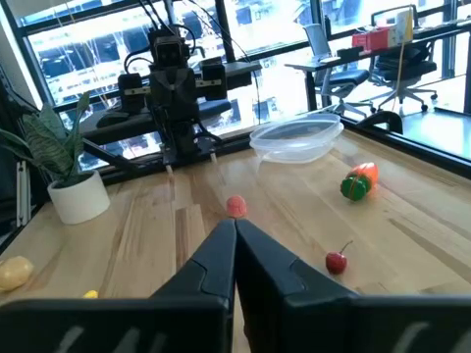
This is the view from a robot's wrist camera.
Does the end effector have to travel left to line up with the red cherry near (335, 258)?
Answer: No.
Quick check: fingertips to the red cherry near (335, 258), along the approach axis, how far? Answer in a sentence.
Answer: In the pointing direction, the distance still to close between the jaws and the red cherry near (335, 258) is 18.9 centimetres.
